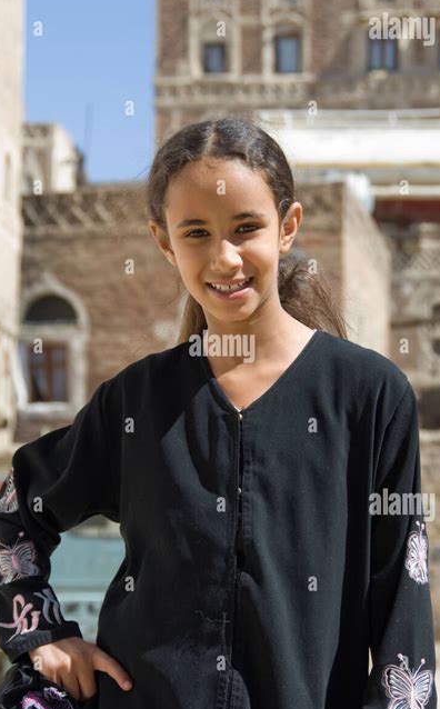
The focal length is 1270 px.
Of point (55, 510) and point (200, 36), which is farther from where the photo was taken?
point (200, 36)

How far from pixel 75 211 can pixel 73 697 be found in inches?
815

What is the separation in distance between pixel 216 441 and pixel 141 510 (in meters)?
0.20

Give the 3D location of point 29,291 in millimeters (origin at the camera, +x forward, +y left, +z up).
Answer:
(23012, 3442, 1134)

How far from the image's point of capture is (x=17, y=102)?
903 inches

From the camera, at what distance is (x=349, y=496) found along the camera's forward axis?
8.15 ft

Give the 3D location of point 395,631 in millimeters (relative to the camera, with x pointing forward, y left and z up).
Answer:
(2399, -331, -525)

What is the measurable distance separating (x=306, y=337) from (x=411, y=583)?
0.56 metres

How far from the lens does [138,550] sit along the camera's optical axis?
2.53 m

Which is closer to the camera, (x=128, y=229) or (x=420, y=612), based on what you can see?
(x=420, y=612)

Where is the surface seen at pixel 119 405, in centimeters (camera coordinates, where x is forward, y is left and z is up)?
(270, 21, -11)

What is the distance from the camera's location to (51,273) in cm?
2297

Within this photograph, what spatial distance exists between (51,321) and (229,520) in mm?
20871

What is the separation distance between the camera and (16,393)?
877 inches

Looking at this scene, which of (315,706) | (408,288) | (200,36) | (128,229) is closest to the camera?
(315,706)

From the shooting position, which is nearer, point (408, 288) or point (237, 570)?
point (237, 570)

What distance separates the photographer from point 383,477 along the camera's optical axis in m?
2.49

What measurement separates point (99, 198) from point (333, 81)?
59.3ft

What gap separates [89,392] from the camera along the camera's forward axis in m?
23.1

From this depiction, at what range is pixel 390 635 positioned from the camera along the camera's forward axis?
2.40 meters

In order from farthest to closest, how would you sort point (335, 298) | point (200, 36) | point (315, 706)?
point (200, 36), point (335, 298), point (315, 706)

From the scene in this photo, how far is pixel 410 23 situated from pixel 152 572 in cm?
4011

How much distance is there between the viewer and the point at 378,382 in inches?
98.5
